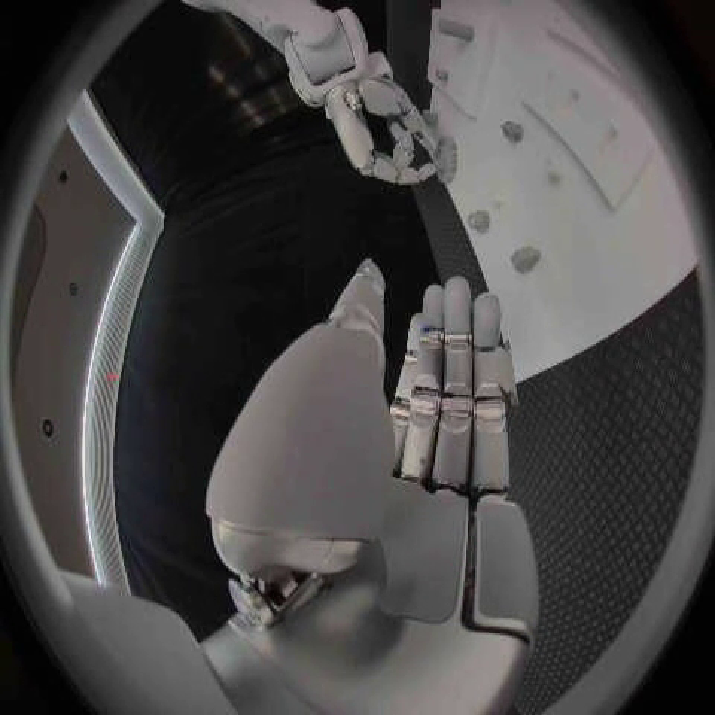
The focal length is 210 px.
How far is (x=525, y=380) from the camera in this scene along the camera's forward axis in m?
0.179

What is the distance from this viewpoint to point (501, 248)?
183 mm

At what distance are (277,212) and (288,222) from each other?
12.7cm

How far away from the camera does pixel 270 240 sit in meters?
0.895

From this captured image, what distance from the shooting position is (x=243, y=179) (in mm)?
1116

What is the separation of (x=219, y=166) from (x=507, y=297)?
2018mm

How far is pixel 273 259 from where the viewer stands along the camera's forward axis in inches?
33.57

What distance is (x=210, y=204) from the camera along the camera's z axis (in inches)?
43.08

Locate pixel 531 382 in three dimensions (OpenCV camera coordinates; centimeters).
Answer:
(17.8, 2.0, 17.0)

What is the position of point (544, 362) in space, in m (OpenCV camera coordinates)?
(0.175, 0.003, 0.148)

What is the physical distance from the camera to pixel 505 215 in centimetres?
16.3

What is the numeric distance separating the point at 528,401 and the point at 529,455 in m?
0.050

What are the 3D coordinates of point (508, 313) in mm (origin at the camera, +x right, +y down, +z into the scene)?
(166, -40, 192)

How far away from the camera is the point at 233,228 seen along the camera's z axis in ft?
3.169

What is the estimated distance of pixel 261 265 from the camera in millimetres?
851

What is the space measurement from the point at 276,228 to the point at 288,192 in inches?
9.83
